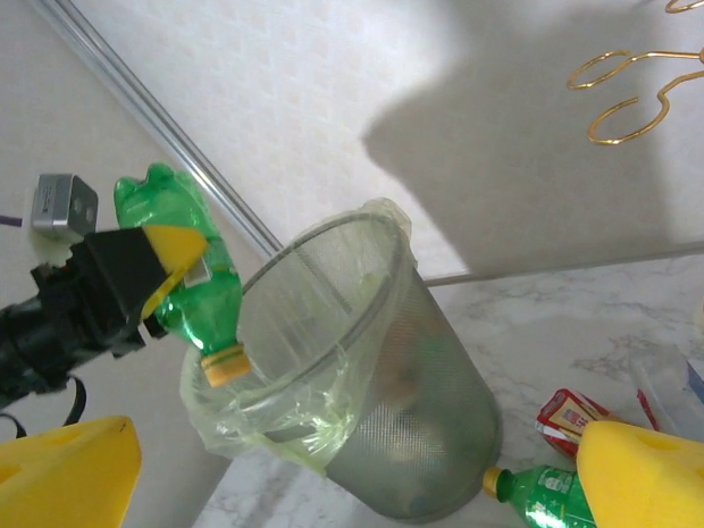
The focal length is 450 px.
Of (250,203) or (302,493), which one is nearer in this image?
(302,493)

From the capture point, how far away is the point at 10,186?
669 mm

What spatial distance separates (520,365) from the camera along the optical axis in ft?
1.91

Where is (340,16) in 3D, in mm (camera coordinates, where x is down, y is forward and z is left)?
(-307, 555, 15)

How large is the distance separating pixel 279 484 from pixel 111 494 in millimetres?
667

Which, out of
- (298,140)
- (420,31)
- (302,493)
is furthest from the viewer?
(298,140)

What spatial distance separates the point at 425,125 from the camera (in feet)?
2.02

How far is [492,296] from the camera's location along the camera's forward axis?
711 mm

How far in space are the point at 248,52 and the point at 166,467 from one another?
700 millimetres

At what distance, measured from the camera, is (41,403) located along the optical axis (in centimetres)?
65.9

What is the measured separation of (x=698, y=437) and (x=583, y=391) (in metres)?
0.12

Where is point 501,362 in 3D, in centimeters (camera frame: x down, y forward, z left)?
(13.5, 60.4, -20.4)

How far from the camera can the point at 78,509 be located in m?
0.07

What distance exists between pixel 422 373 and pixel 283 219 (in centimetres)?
59.9

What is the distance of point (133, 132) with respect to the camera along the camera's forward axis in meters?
0.82

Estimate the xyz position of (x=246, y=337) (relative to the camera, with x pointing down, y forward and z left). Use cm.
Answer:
(9.0, 54.1, 12.7)

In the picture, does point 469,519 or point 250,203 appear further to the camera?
point 250,203

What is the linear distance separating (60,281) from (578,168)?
0.57 meters

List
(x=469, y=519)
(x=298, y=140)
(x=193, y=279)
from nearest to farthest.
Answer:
1. (x=193, y=279)
2. (x=469, y=519)
3. (x=298, y=140)

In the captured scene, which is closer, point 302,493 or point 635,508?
point 635,508

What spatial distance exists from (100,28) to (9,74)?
0.16 metres

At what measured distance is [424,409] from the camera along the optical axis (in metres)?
0.40

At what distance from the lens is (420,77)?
568mm
